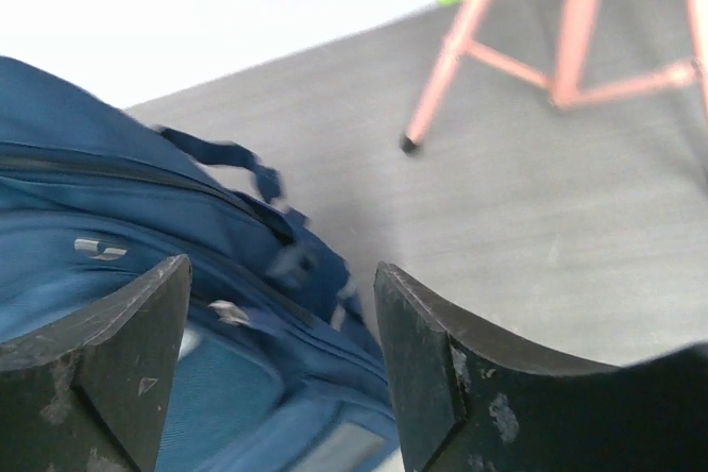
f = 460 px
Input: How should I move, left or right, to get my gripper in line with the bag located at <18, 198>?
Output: left
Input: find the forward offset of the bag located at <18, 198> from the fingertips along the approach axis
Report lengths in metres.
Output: 0.04 m
